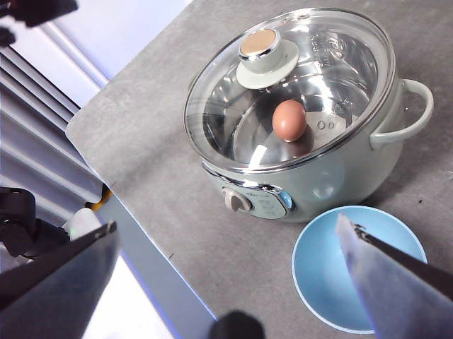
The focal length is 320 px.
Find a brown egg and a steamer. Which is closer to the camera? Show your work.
Brown egg: at (289, 120), depth ≈ 38.1 cm
Steamer: at (304, 170), depth ≈ 29.6 cm
Depths: 29.6 < 38.1
Answer: steamer
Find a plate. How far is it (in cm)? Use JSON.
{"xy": [322, 272], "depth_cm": 34.5}
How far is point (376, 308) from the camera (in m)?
0.107
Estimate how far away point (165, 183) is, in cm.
54.8
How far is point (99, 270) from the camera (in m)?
0.112
